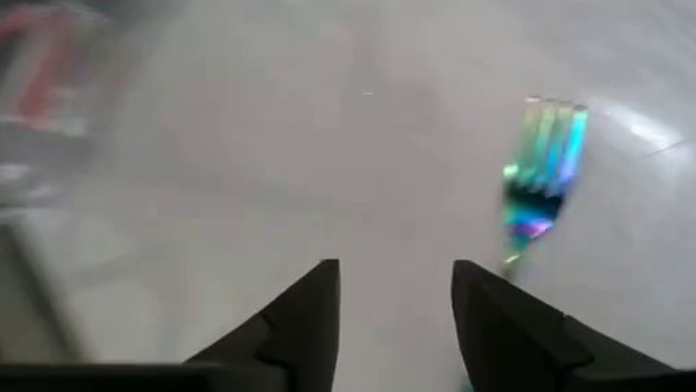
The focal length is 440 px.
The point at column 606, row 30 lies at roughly 17.9 cm from the camera.
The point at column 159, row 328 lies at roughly 29.0 cm from the camera.
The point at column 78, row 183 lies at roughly 35.7 cm from the camera.
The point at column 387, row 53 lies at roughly 23.1 cm from the camera.
